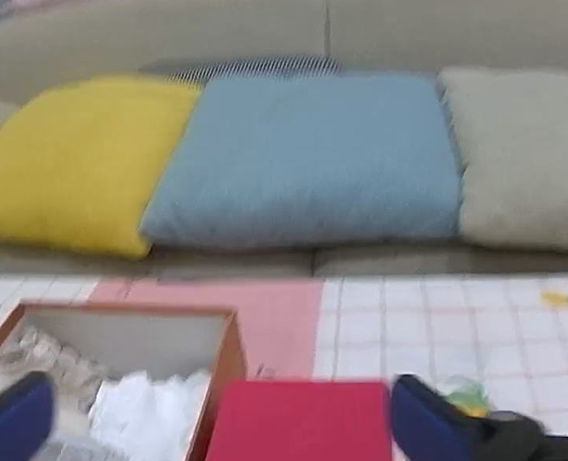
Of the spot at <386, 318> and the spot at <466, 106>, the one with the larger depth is the spot at <466, 106>.
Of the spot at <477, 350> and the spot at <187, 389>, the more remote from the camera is the spot at <477, 350>.
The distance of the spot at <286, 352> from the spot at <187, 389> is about six inches.
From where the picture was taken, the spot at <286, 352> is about twenty-four inches away.
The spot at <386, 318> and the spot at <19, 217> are twenty-one inches apart.
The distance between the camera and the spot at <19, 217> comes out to thirty-one inches.
